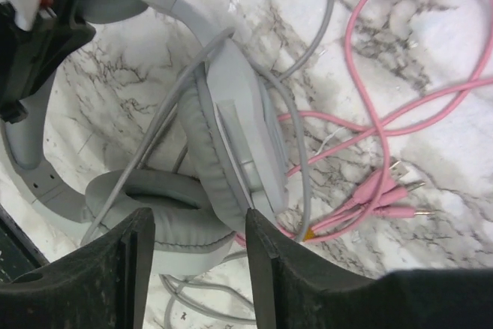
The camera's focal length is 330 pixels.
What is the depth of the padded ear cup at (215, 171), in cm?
20.6
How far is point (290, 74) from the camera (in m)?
0.249
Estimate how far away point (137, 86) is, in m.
0.284
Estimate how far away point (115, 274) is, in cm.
9.0
